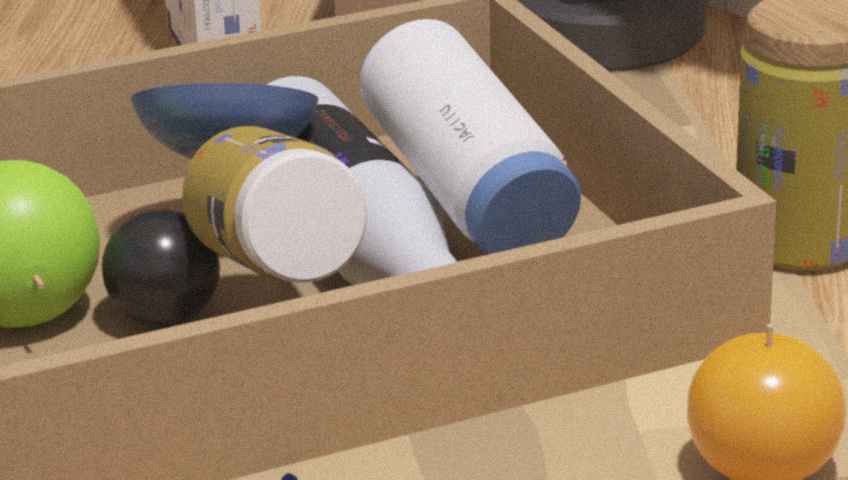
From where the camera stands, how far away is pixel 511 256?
1037 millimetres

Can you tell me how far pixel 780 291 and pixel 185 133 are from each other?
0.30 meters

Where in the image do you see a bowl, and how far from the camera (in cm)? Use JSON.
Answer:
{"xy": [219, 111], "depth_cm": 113.3}

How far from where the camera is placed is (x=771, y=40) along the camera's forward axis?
1125 millimetres

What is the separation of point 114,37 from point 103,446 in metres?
0.53

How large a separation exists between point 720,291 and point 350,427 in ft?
0.61

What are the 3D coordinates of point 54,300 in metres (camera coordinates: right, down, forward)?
(-0.174, 0.029, 1.111)

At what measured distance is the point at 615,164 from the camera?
120.4cm

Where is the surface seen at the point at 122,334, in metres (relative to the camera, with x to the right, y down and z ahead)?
(-0.145, 0.045, 1.130)

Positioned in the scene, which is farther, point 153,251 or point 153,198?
point 153,198

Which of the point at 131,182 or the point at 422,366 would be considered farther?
the point at 131,182

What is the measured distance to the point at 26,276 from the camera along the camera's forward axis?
1097 millimetres

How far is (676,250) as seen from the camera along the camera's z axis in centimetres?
106.7

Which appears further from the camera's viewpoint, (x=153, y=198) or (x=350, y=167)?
(x=153, y=198)

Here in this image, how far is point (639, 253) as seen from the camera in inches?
41.69

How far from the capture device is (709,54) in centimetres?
142.2

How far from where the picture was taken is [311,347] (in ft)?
3.31

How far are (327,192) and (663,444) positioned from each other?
18.5cm
